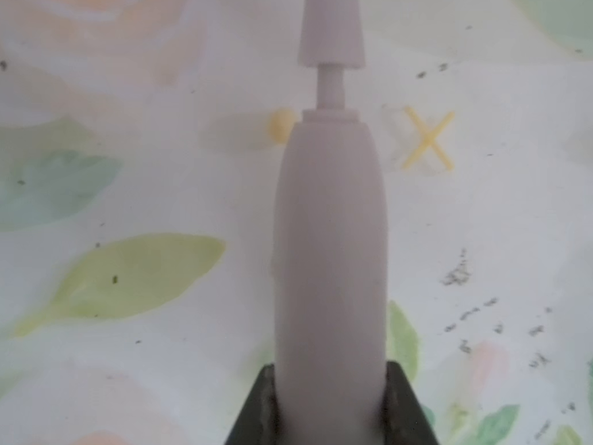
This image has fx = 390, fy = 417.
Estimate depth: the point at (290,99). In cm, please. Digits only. 14.3
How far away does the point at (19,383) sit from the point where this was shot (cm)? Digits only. 13.9
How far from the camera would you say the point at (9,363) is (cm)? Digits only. 13.7
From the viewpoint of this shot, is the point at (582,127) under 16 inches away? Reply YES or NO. YES
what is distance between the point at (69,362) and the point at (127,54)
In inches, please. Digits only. 3.8
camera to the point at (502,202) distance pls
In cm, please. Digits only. 17.5
